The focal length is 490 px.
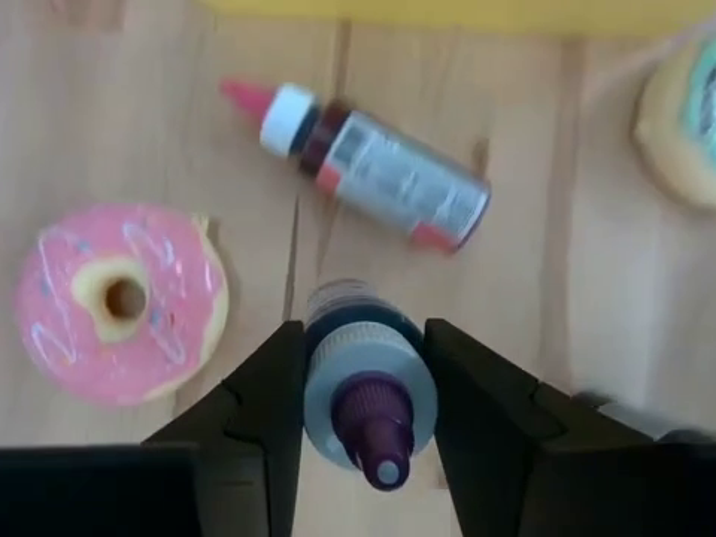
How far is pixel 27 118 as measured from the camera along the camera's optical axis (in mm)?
205

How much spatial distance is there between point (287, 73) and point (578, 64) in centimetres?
14.1

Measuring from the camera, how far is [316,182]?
202 mm

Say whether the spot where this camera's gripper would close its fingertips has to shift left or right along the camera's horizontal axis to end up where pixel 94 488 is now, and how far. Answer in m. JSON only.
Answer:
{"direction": "left", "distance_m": 0.022}

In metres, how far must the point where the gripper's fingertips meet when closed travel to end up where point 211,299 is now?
0.10

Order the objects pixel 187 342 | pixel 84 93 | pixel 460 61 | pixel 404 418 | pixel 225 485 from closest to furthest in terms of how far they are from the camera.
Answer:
pixel 225 485 < pixel 404 418 < pixel 187 342 < pixel 84 93 < pixel 460 61

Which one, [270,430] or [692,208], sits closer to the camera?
[270,430]

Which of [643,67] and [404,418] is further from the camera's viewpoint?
[643,67]

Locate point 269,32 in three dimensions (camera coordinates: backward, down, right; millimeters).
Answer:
(-220, -110, -41)

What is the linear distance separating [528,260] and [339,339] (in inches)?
6.34

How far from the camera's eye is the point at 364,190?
0.19 metres

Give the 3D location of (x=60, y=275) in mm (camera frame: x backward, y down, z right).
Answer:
(-177, 3, -114)

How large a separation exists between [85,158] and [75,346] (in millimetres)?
85

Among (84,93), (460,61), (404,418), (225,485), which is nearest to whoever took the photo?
(225,485)

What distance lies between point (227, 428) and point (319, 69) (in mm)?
198

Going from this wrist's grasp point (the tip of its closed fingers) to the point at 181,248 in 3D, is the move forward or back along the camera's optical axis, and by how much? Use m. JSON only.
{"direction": "forward", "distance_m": 0.074}

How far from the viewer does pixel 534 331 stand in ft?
0.76

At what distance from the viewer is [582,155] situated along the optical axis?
0.24m

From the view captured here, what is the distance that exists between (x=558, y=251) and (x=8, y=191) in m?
0.25

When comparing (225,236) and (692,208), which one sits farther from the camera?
(692,208)

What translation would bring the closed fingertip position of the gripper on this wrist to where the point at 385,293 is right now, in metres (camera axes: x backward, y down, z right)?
(-0.113, -0.006, 0.009)

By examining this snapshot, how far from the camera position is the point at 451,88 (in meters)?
0.23

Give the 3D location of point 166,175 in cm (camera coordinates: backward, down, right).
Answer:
(-21.2, -4.2, -8.6)

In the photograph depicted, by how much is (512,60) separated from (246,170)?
0.14 meters

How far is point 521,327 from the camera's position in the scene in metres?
0.23

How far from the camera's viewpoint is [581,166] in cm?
23.7

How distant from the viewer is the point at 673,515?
4.1 centimetres
